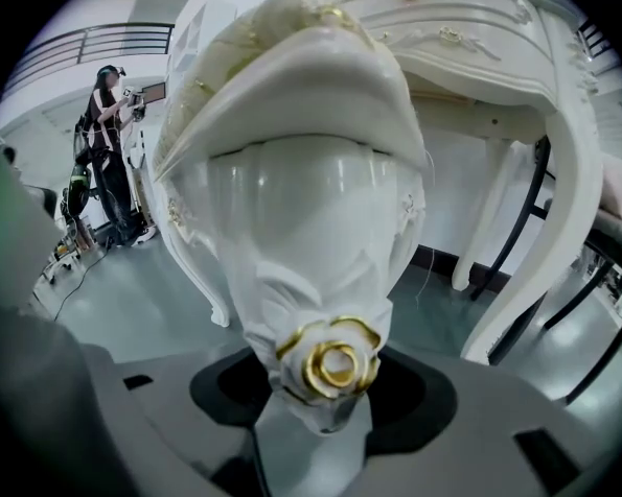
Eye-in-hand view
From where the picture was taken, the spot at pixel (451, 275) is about 51.1 cm away.
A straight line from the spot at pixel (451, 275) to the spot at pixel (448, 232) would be 18.6 cm long.
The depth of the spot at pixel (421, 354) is 29.5 cm.
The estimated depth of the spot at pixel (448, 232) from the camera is 47.4 cm.
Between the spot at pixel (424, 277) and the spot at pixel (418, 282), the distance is 4.9 cm.
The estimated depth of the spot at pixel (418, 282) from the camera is 51.0 cm.
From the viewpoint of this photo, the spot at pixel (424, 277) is 52.7 cm away.
